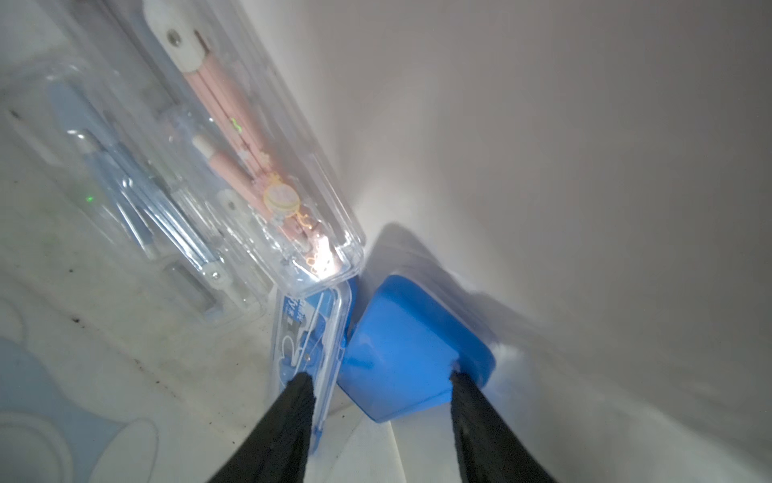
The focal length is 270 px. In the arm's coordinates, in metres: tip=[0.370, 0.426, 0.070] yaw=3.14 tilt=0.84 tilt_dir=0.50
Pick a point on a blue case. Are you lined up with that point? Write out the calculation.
Blue case: pixel (401, 346)
Going straight down, the gripper lands at: (417, 351)
Error right in the picture ~ -0.007 m
Error up in the picture ~ -0.003 m
Picture right, in the arm's axes = (cos(yaw), sin(yaw)) = (cos(3.14), sin(3.14)) = (-1.000, 0.002)
Picture up, in the arm's axes = (-sin(yaw), cos(yaw)) = (-0.002, -1.000)
Move = error right * picture right + error up * picture up = -0.007 * (-1.000, 0.002) + (-0.003) * (-0.002, -1.000) = (0.007, 0.003) m
New position = tip + move = (0.370, 0.426) + (0.007, 0.003) = (0.377, 0.429) m
Distance to move = sqrt(0.007**2 + 0.003**2) = 0.008 m
Lined up (within 0.02 m)? 0.008 < 0.02, so yes
